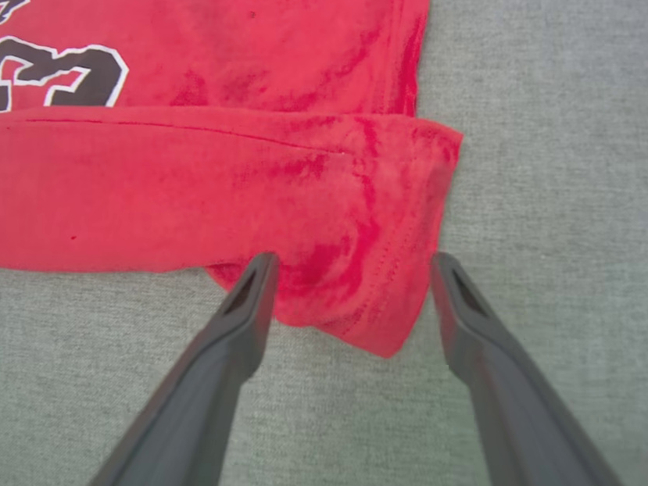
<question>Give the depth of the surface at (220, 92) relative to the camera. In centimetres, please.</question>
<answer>16.1</answer>
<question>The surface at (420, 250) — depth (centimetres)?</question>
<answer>13.6</answer>
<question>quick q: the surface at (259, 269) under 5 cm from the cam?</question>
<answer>no</answer>
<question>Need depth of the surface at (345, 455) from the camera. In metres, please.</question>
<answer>0.134</answer>
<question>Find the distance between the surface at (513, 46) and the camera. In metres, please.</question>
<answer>0.155</answer>
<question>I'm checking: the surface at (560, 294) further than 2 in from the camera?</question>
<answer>yes</answer>
